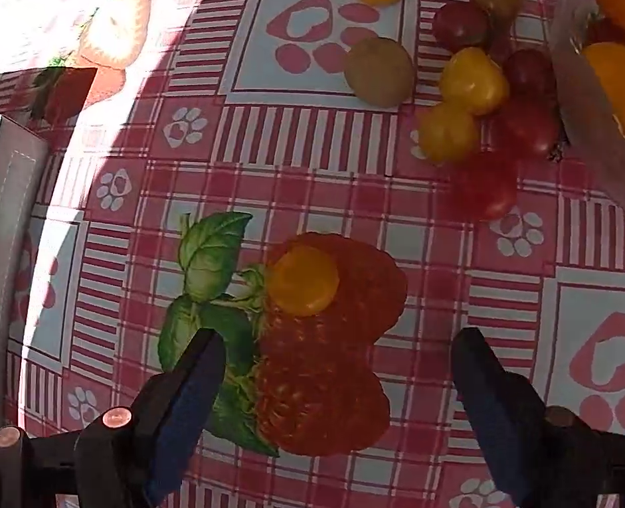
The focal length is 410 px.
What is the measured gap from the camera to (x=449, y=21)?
123 millimetres

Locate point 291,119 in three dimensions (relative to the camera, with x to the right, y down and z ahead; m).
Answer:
(-0.008, -0.049, 0.145)

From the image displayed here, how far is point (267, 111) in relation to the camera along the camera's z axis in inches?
5.80

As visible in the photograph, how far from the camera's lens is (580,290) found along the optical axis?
117mm

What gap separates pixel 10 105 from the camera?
184 mm

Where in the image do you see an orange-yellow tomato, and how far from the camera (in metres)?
(302,280), 0.119 metres

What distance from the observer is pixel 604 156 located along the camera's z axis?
93 millimetres

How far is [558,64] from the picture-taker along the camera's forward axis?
0.336 feet

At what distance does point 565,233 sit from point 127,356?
0.548 ft

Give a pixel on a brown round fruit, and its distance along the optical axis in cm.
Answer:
[378,72], 12.3 cm

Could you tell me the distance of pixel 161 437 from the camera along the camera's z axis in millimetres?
73

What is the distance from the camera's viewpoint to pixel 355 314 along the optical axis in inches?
5.15

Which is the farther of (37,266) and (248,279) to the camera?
(37,266)

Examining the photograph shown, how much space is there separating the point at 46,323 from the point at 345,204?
0.465ft

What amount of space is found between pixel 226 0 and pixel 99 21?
8.0 cm

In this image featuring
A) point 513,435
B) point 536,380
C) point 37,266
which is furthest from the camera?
point 37,266

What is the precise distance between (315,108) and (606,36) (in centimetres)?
11.3

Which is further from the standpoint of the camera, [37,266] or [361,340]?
[37,266]

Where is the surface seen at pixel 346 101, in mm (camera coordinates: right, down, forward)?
(12, -56, 142)
